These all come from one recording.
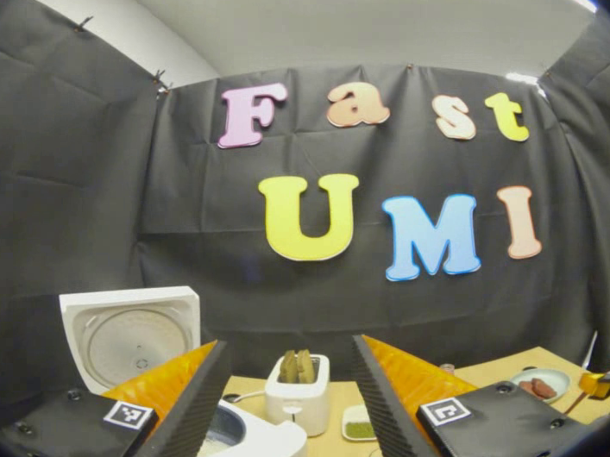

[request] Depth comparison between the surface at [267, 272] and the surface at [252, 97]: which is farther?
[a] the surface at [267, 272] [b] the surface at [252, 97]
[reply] b
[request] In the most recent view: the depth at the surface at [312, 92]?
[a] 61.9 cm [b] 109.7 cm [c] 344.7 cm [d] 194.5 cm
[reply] b
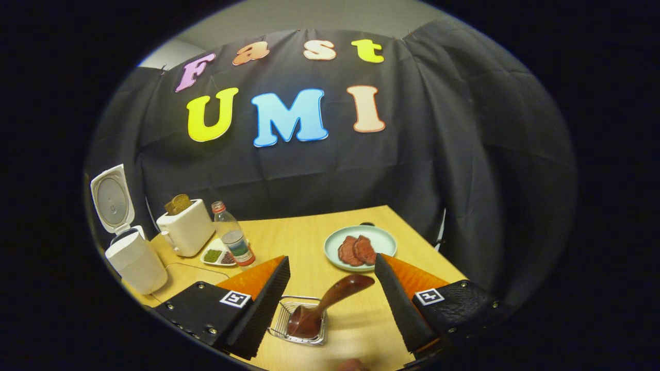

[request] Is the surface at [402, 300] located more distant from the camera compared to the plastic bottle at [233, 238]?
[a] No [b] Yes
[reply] a
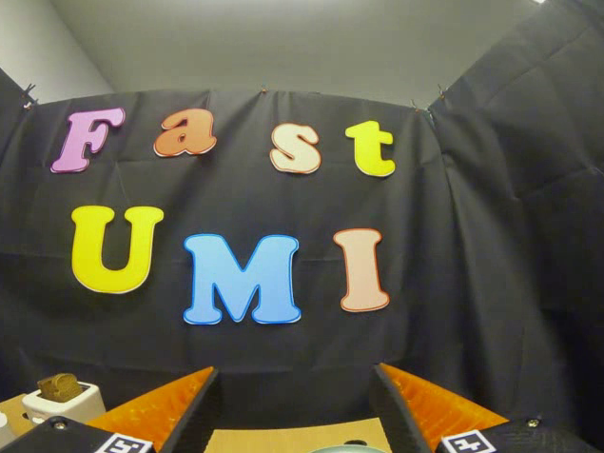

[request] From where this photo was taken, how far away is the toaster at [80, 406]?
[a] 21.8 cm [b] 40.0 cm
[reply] b
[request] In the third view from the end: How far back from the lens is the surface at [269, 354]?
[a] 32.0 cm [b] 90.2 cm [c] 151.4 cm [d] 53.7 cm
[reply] b
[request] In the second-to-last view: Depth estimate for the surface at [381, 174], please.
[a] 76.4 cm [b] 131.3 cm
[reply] a
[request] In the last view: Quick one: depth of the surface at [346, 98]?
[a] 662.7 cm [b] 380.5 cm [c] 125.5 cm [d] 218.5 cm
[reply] c
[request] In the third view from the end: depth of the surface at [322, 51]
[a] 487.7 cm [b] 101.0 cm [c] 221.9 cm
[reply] c
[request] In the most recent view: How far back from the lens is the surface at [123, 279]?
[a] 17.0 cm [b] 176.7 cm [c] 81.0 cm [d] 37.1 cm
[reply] c
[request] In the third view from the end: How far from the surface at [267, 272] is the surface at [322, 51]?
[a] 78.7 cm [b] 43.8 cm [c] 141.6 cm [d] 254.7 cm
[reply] d
